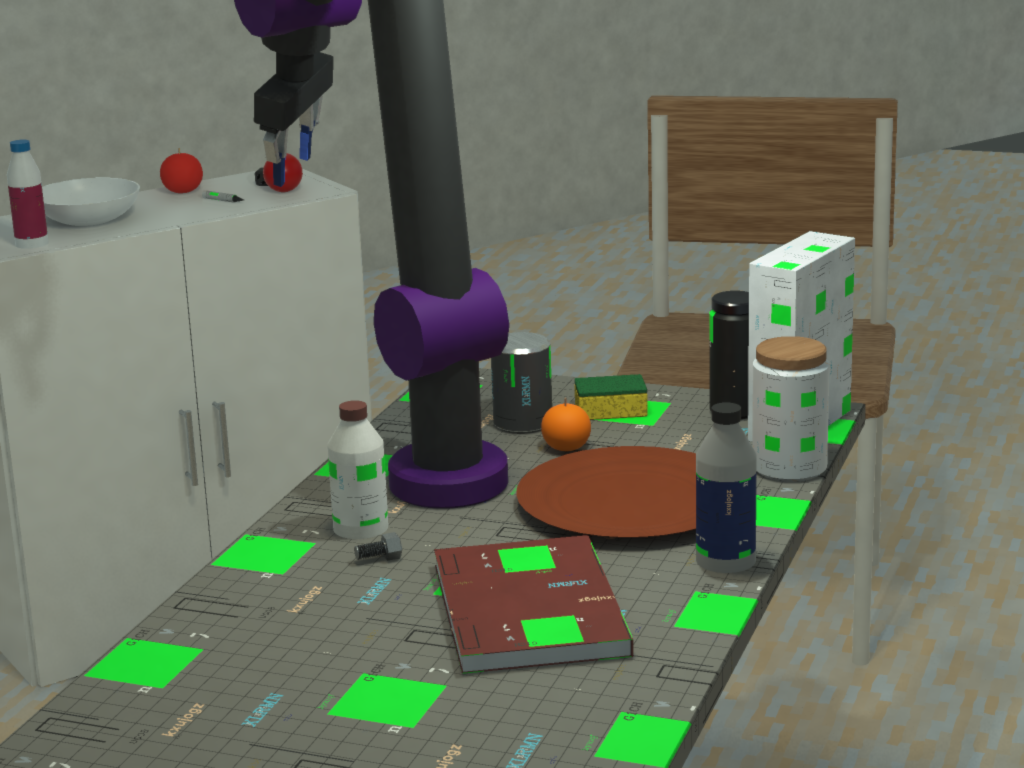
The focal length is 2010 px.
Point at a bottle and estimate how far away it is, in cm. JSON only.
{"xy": [726, 495], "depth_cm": 205.3}
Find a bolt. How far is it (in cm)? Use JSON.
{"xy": [382, 547], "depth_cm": 213.6}
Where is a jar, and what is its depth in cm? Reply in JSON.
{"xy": [790, 408], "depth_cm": 226.5}
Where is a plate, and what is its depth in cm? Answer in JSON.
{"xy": [614, 491], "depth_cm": 228.3}
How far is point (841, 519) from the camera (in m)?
3.82
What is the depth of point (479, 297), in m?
2.23
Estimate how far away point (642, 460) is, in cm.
234.8
